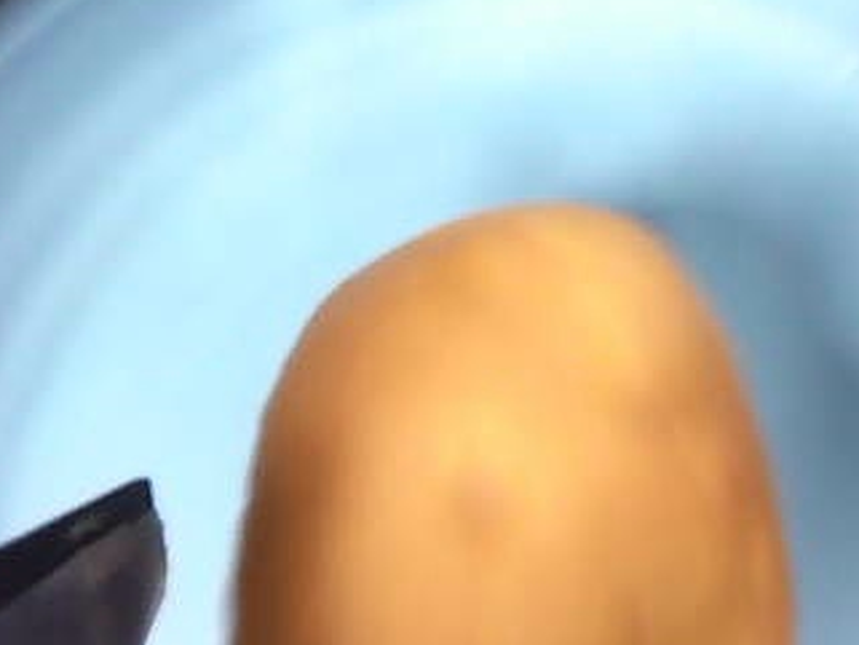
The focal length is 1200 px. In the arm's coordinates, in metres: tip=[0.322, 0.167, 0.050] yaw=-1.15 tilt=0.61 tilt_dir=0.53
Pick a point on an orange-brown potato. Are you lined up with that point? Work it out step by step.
Orange-brown potato: at (517, 619)
Going straight down, the gripper lands at: (587, 513)
Gap right in the picture: about -0.004 m
Gap up in the picture: about -0.010 m
Picture right, in the arm's axes = (cos(yaw), sin(yaw)) = (cos(-1.15), sin(-1.15)) = (0.408, -0.913)
Picture up, in the arm's axes = (-sin(yaw), cos(yaw)) = (0.913, 0.408)
Move = gap right * picture right + gap up * picture up = -0.004 * (0.408, -0.913) + (-0.010) * (0.913, 0.408) = (-0.011, 0.000) m
Target = tip + move = (0.322, 0.167) + (-0.011, 0.000) = (0.311, 0.167) m
Distance to move = sqrt((-0.011)^2 + 0.000^2) = 0.011 m
Lined up (within 0.02 m)? 0.011 < 0.02, so yes
